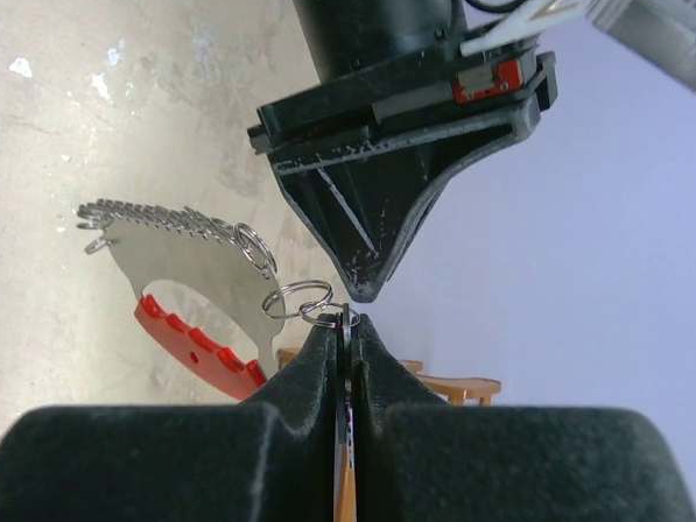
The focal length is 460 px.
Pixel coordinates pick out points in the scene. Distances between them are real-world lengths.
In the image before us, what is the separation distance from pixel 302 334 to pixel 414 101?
0.614 m

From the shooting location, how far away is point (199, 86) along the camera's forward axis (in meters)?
0.573

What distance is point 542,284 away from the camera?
0.660m

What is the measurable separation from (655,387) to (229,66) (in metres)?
0.681

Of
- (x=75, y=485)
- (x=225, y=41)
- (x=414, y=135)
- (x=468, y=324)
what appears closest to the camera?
(x=75, y=485)

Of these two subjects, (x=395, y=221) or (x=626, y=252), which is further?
(x=626, y=252)

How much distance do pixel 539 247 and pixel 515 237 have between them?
0.038 meters

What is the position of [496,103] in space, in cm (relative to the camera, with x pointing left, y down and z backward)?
(-4.4, -4.7, -13.7)

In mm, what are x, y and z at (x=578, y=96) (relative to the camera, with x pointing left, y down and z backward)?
(-335, -239, -664)

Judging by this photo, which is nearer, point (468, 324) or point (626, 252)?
point (626, 252)

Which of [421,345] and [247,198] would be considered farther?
[421,345]

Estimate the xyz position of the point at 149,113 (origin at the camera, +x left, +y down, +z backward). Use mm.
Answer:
(226, -168, -523)

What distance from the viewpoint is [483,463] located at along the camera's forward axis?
0.101 ft

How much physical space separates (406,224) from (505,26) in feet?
0.255

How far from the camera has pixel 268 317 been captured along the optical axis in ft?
0.547

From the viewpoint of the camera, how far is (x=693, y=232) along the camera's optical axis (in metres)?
0.561

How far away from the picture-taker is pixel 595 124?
646mm

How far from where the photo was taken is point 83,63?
1.533 ft

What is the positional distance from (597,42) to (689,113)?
0.167 metres

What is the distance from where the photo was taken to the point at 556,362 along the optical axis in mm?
633

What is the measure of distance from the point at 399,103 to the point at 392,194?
36 mm

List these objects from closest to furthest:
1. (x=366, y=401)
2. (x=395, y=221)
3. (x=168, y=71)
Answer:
(x=366, y=401) < (x=395, y=221) < (x=168, y=71)

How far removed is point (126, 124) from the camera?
0.503 meters
